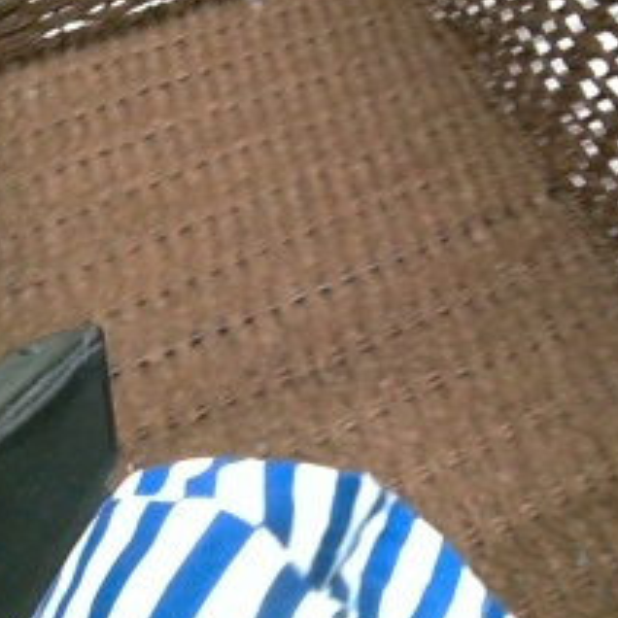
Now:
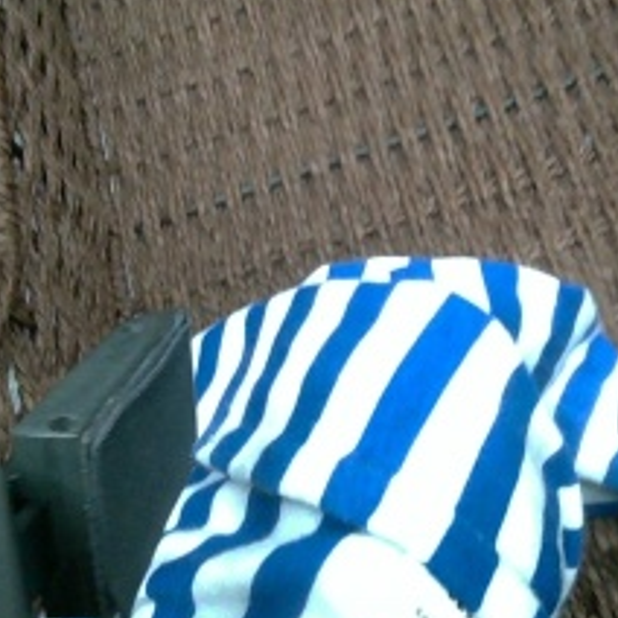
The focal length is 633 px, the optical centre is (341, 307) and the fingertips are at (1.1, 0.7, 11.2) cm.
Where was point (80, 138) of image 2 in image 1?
out of view
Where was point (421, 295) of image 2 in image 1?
[199, 510]
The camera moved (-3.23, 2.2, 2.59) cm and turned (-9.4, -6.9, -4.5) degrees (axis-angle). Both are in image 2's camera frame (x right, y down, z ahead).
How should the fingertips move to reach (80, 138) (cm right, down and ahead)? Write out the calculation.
Same point in image 1: out of view, so can't triangulate
Depth by eye ~ 21.5 cm
Right of the camera = (x - centre x) * depth / focal length = (80 - 341) * 21.5 / 633 = -8.9 cm
Down from the camera = (y - centre y) * depth / focal length = (138 - 307) * 21.5 / 633 = -5.7 cm
Offset = (right, down, depth) - fingertips = (-8.9, -5.7, 21.5) - (1.1, 0.7, 11.2) = (-10.0, -6.4, 10.3) cm
If I closed now, would that point be between the fingertips? no
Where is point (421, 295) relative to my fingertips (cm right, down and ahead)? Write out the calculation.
Same point in image 1: (199, 510)
Lens distortion: small
Corrected for the turn = (199, 510) rotated by (9.4, 6.9, 4.5) degrees = (270, 389)
Shift in x = 270 - 421 = -151 px
Pixels from centre = 270 - 341 = -71 px
Depth = (focal length * move right - pixels from centre * move ahead) / shift = (633 * (-3.23) - (-71) * 2.59) / (-151) = (-2044.59 - (-183.89)) / (-151) = -1860.7 / (-151) = 12.3 cm
Right of the camera = (x - centre x) * depth / focal length = (421 - 341) * 12.3 / 633 = 1.6 cm
Down from the camera = (y - centre y) * depth / focal length = (295 - 307) * 12.3 / 633 = -0.2 cm
Offset = (right, down, depth) - fingertips = (1.6, -0.2, 12.3) - (1.1, 0.7, 11.2) = (0.5, -0.9, 1.1) cm
If I closed now, would that point be between the fingertips? maybe
